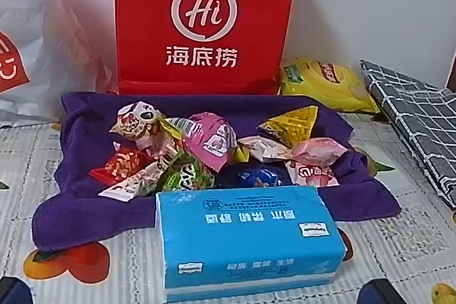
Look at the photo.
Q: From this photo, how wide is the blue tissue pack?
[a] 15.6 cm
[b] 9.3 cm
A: b
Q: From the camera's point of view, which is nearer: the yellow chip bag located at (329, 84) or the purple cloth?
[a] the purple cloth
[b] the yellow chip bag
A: a
